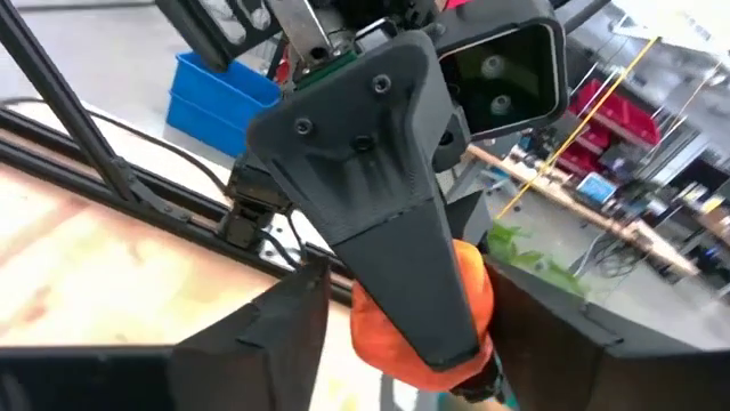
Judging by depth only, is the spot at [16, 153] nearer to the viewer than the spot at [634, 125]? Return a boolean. true
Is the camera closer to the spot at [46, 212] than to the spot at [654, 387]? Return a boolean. false
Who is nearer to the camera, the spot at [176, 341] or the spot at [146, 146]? The spot at [176, 341] sits closer.
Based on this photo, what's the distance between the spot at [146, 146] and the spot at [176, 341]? They're about 304 mm apart.
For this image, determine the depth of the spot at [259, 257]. Roughly 464 mm.
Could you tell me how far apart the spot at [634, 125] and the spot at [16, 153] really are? About 4672 mm, straight-line.
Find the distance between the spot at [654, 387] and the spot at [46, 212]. I'd say 499 mm.
